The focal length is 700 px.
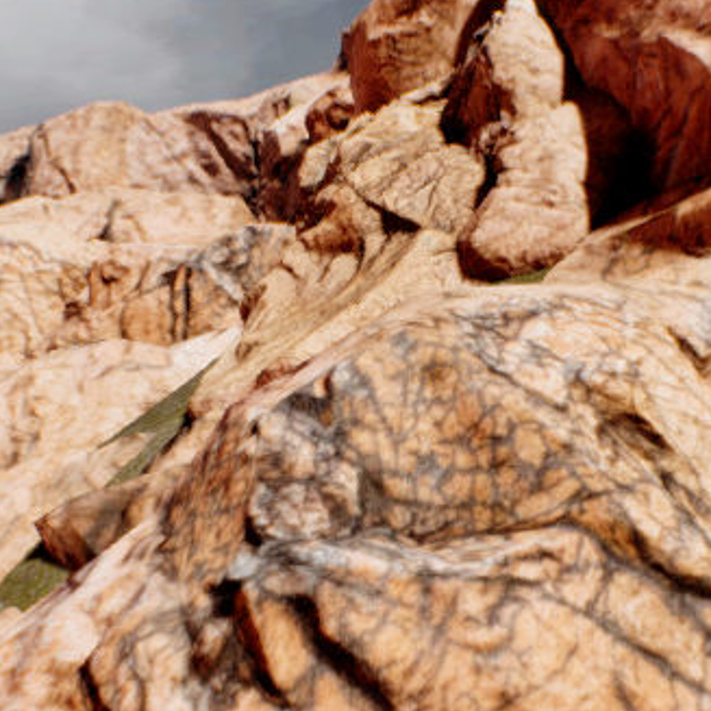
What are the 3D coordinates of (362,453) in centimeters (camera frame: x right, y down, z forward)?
(5, 63, 434)

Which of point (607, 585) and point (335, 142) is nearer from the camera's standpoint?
point (607, 585)

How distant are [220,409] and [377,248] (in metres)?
3.30

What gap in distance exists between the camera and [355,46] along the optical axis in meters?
14.5

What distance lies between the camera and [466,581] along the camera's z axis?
3.54 meters

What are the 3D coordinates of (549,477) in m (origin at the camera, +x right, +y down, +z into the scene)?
(1.12, 0.71, 3.92)

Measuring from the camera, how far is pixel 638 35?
27.9ft

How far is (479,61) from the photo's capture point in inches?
411

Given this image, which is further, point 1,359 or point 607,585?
point 1,359

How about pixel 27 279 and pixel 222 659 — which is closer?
pixel 222 659

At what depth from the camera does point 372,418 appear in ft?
14.5

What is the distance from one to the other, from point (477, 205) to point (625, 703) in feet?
24.4

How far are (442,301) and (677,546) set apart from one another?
245 centimetres

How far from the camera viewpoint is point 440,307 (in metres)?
5.05

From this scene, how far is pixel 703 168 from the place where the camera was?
25.1 ft

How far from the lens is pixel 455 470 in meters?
4.14

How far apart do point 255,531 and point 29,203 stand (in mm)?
74867

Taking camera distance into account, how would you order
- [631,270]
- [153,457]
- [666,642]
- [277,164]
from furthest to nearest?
[277,164]
[153,457]
[631,270]
[666,642]

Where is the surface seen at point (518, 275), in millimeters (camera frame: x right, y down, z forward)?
(2013, -951, 8562)

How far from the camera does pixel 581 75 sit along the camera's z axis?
9.90 metres

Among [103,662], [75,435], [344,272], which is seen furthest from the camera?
[75,435]

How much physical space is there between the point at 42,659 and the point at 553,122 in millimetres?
8284

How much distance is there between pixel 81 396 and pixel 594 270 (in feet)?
29.2
